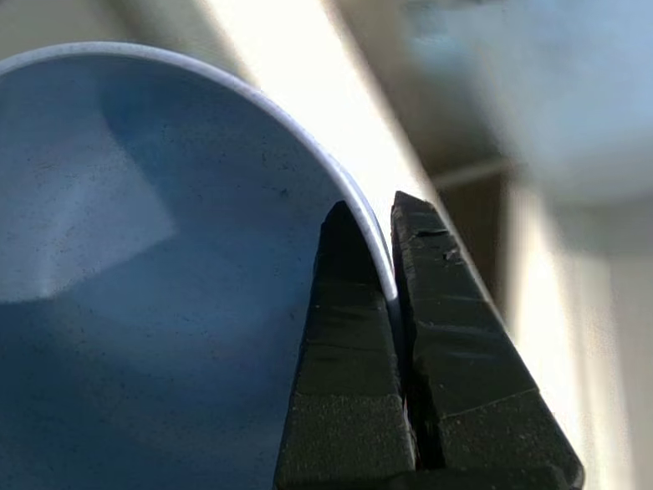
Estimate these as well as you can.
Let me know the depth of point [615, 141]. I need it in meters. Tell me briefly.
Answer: Along the camera's viewing axis, point [615, 141] is 0.905 meters out.
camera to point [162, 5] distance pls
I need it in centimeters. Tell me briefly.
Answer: Point [162, 5] lies at roughly 28.6 centimeters from the camera.
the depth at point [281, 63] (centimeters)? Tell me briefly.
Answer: Seen from the camera, point [281, 63] lies at a depth of 32.5 centimeters.
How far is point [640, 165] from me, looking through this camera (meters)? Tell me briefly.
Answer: Point [640, 165] is at a depth of 0.899 meters.
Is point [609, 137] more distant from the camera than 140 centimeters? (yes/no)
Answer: no
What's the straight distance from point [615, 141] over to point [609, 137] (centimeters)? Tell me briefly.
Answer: The real-world distance between point [615, 141] and point [609, 137] is approximately 1.4 centimeters.
